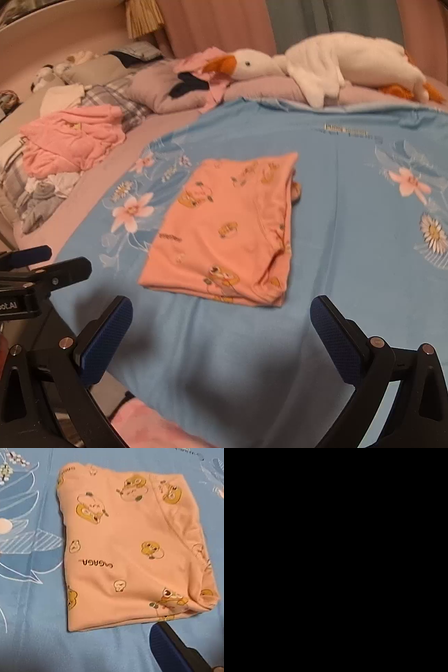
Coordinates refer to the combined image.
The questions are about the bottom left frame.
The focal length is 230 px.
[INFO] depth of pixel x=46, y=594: 9.1 in
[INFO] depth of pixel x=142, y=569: 9.8 in
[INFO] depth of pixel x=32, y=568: 9.5 in
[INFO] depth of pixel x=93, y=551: 9.3 in
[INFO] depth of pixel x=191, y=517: 10.6 in
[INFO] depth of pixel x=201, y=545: 10.5 in
